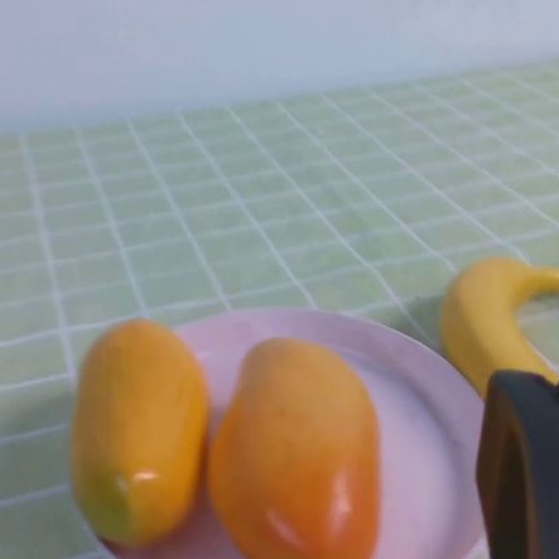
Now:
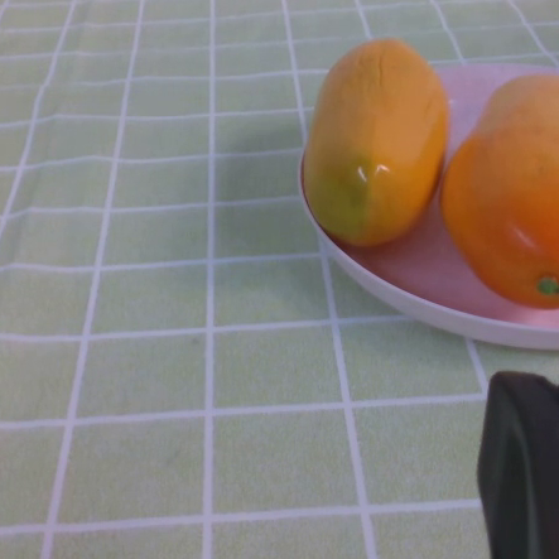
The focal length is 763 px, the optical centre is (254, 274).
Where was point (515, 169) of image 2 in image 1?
[266, 460]
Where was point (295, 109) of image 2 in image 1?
[66, 374]
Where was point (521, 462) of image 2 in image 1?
on the gripper
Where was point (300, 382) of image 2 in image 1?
out of view
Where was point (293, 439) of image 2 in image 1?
out of view
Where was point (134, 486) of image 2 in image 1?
out of view
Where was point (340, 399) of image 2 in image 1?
out of view
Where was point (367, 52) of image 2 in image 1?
[119, 341]
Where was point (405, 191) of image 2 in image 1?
[170, 490]
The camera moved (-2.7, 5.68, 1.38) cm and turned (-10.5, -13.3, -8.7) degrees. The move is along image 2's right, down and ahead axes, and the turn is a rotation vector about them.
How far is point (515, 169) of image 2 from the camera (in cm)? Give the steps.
In image 1: (266, 460)
Lens distortion: small
Corrected for the turn = (266, 460) rotated by (10.5, 13.3, 8.7) degrees = (426, 333)
Shift in y = 333 - 169 = 164 px
Pixels from centre = 333 - 274 = 59 px
Depth = (focal length · move down - pixels from centre · move ahead) / shift = (763 · 5.68 - 59 · 1.38) / 164 = (4333.84 - 81.42) / 164 = 4252.42 / 164 = 25.9 cm
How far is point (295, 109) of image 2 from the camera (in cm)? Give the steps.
In image 1: (66, 374)
Lens distortion: small
Corrected for the turn = (66, 374) rotated by (10.5, 13.3, 8.7) degrees = (245, 217)
Shift in y = 217 - 109 = 108 px
Pixels from centre = 217 - 274 = -57 px
Depth = (focal length · move down - pixels from centre · move ahead) / shift = (763 · 5.68 - (-57) · 1.38) / 108 = (4333.84 - (-78.66)) / 108 = 4412.5 / 108 = 40.9 cm
